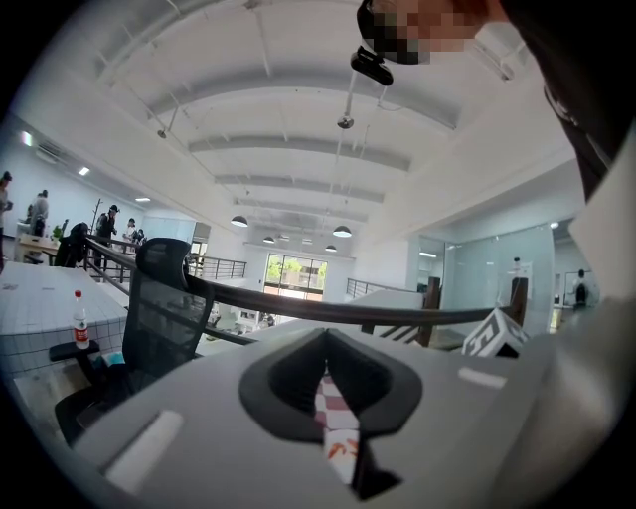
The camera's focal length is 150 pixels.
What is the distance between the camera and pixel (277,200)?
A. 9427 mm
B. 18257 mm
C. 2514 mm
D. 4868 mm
D. 4868 mm
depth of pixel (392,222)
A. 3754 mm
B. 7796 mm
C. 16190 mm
A. 3754 mm
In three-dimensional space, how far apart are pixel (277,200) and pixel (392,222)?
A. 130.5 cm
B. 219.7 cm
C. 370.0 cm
C. 370.0 cm
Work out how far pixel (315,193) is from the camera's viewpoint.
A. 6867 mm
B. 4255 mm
B. 4255 mm
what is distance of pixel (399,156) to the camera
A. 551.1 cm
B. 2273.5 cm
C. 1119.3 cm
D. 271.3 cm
D. 271.3 cm
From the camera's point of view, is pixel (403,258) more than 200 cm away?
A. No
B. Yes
B. Yes
